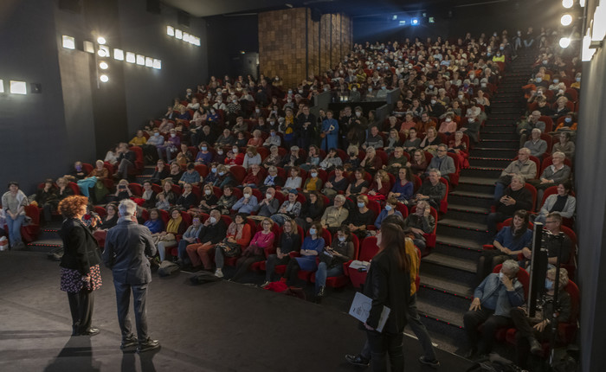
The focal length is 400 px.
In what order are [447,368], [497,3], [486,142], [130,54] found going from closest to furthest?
[447,368], [486,142], [130,54], [497,3]

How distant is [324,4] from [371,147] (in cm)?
796

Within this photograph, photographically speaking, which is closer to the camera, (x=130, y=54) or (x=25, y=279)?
(x=25, y=279)

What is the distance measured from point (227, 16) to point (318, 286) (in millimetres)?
13155

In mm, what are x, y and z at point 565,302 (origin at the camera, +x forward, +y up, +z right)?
(3283, -960, 2167)

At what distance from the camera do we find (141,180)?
349 inches

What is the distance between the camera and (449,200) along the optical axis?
234 inches

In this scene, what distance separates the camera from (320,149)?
7.84m

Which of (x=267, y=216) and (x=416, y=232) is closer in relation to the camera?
(x=416, y=232)

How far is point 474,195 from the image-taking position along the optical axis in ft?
18.9

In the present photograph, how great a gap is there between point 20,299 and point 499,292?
504 cm

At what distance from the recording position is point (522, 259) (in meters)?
4.05

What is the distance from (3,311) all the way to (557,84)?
34.1 feet

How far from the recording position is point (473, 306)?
366cm

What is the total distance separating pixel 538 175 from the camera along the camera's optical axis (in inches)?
222

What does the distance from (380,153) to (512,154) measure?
2249 mm

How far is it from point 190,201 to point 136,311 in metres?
3.81

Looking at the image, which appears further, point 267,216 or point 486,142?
point 486,142

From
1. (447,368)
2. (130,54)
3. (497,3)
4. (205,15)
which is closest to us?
(447,368)

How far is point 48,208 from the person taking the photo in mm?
7262

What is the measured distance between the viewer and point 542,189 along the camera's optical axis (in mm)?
5078

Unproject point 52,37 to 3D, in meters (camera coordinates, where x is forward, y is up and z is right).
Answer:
(8.30, 3.10, -5.23)

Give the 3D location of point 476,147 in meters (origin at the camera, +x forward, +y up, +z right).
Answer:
(7.35, 0.71, 3.20)
